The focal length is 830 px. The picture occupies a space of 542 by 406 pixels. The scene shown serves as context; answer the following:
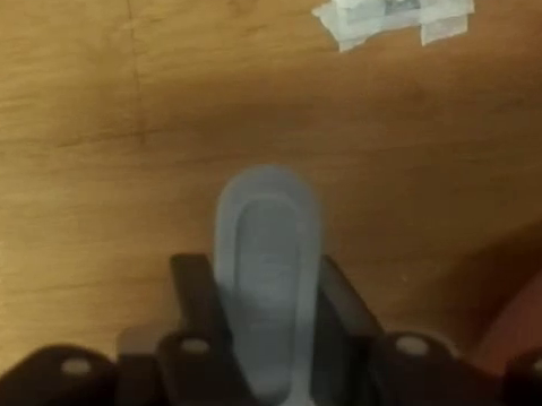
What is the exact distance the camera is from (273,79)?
0.805ft

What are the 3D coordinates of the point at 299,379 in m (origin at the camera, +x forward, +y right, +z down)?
(0.164, 0.005, 0.034)

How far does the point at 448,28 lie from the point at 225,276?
125 mm

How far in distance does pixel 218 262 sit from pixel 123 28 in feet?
0.337

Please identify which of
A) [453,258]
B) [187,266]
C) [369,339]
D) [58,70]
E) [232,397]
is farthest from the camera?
[453,258]

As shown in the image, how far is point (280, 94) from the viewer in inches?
9.75

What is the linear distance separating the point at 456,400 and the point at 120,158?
6.09 inches

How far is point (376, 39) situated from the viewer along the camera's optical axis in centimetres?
24.6

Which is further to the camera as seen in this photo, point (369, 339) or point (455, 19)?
point (455, 19)

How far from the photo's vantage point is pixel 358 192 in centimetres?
26.4

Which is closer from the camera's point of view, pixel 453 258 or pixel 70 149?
pixel 70 149

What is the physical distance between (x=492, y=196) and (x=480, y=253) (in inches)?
0.77

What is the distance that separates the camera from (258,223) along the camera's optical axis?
15.4cm

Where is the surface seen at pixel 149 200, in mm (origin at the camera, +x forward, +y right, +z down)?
(254, -37, -1)

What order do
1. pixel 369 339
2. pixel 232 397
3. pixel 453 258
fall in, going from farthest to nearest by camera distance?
pixel 453 258, pixel 369 339, pixel 232 397

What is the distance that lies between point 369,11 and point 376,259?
78mm

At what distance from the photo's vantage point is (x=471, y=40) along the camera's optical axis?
0.824 ft

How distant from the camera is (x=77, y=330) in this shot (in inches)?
10.54

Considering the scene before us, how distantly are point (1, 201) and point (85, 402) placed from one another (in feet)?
0.490

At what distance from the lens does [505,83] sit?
0.847 ft

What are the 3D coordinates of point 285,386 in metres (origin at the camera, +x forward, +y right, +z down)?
(0.164, 0.002, 0.035)

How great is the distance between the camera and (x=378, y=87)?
0.826 ft

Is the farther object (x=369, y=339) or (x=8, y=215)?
(x=8, y=215)
